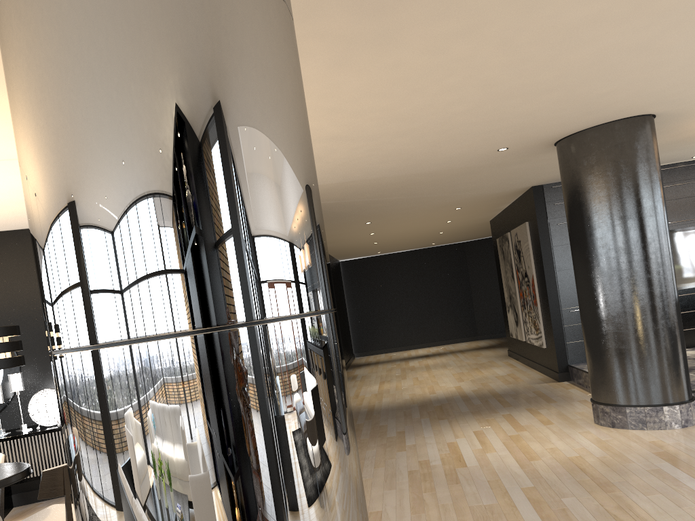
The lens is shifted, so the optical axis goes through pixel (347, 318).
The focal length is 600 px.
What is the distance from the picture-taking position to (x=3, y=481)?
11.7 feet

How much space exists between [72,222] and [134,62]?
25cm

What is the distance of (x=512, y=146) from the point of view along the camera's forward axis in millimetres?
5613

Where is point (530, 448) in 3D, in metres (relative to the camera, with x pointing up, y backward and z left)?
(-1.15, -5.30, -1.62)

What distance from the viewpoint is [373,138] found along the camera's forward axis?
464 centimetres

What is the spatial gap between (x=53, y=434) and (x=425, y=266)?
1230 cm

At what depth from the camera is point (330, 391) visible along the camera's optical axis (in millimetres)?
1069

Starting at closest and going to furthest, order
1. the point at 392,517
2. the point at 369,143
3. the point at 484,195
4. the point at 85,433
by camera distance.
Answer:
the point at 85,433
the point at 392,517
the point at 369,143
the point at 484,195

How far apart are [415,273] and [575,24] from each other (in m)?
13.5

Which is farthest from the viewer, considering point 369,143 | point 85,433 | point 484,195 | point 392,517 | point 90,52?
point 484,195

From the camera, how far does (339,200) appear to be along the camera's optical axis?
280 inches

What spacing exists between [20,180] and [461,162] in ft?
12.9

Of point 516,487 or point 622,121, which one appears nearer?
point 516,487

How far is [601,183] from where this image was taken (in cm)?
533

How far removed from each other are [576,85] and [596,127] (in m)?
1.40

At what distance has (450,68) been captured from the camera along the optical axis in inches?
134

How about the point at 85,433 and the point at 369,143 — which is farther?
the point at 369,143

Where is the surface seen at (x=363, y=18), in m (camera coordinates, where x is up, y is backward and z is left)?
(1.33, -2.65, -0.07)

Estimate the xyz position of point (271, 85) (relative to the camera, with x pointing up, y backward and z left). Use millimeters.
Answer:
(393, -1015, 128)

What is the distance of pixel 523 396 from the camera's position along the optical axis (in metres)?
7.67

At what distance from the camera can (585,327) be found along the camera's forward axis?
225 inches

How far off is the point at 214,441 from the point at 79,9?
2.18ft
